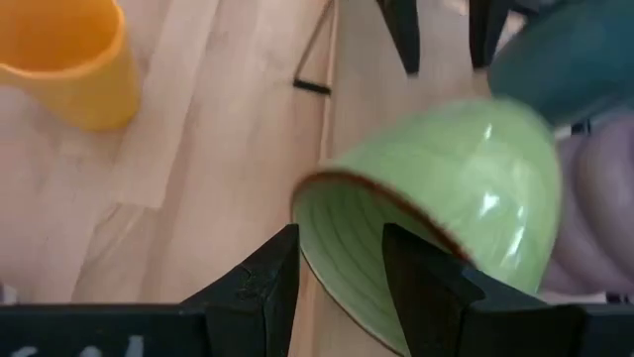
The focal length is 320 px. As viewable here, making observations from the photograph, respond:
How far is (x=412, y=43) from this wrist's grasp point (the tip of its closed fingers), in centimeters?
9.9

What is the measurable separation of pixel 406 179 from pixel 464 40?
207 millimetres

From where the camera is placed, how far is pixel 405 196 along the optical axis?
9.4cm

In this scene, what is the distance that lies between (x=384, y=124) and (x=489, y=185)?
10.7cm

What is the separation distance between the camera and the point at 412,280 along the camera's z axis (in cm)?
8.3

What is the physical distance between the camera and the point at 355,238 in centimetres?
14.1

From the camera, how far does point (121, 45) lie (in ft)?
0.73

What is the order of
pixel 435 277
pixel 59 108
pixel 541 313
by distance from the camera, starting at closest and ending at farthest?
pixel 541 313, pixel 435 277, pixel 59 108

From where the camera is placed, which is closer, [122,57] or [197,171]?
[122,57]

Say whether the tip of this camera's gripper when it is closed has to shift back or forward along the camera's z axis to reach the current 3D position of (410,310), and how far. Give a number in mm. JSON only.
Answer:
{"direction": "back", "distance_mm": 24}

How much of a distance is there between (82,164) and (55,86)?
8.8 centimetres

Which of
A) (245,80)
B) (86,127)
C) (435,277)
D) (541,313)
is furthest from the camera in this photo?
(245,80)

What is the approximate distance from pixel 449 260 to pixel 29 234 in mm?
309

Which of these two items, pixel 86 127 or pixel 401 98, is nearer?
pixel 401 98

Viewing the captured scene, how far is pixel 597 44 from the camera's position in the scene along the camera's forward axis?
173 mm

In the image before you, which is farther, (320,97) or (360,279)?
(320,97)

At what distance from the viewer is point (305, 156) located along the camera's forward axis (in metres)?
0.34

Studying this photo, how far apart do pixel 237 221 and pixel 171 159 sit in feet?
0.28

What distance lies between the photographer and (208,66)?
1.112ft

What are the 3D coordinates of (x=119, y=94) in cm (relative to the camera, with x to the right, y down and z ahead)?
(-15.5, -6.9, 25.6)

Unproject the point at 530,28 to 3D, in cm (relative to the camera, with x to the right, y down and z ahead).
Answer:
(14.6, -10.3, 21.6)

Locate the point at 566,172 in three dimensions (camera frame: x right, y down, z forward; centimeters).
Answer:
(13.0, -0.5, 16.6)

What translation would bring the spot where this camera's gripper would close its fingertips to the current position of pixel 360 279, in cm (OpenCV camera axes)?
(0.9, 2.3, 2.9)

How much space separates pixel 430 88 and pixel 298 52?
0.20m

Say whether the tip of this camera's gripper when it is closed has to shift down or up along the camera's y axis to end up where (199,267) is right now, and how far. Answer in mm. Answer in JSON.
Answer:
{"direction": "down", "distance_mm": 56}

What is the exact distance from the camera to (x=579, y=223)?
0.15 m

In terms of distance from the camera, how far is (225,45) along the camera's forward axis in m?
0.35
